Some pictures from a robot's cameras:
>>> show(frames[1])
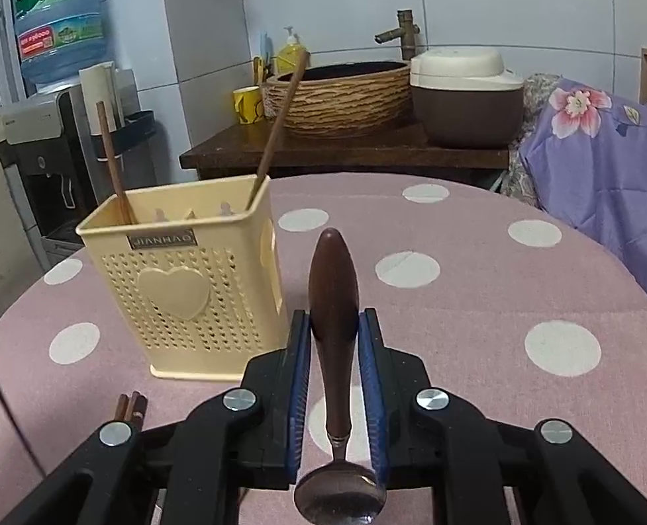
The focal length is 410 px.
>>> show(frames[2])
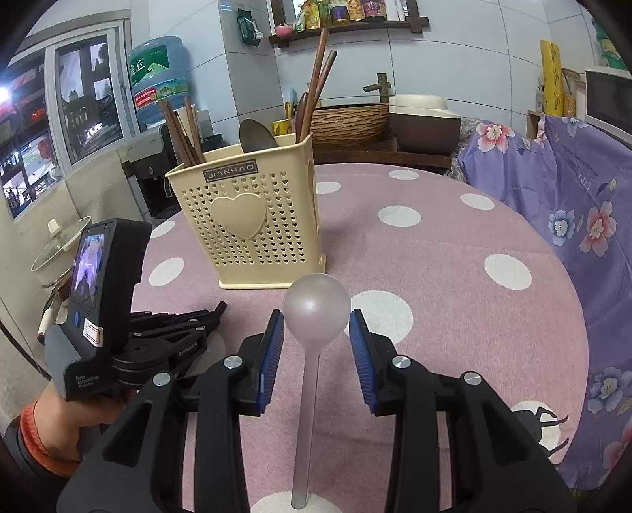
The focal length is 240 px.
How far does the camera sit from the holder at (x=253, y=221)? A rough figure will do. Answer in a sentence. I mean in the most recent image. The holder at (x=253, y=221) sits 219 mm from the camera.
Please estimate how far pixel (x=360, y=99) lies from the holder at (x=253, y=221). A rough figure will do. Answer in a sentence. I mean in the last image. The estimated distance from the holder at (x=253, y=221) to pixel (x=360, y=99) is 1090 mm.
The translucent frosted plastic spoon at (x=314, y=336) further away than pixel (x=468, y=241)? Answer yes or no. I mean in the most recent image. No
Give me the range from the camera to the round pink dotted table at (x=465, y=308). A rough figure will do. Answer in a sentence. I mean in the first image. The estimated depth of the round pink dotted table at (x=465, y=308) from the camera is 371 mm.
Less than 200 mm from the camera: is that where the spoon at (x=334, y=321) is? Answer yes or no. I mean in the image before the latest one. Yes
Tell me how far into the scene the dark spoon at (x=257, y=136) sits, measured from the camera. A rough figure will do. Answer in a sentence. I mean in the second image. The range from the camera to the dark spoon at (x=257, y=136) is 224 mm.
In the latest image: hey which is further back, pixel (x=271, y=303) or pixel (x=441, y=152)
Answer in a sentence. Of pixel (x=271, y=303) and pixel (x=441, y=152), the one with the larger depth is pixel (x=441, y=152).
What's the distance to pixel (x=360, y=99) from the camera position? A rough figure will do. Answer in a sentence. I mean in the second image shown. In camera coordinates, pixel (x=360, y=99) has a depth of 989 mm.
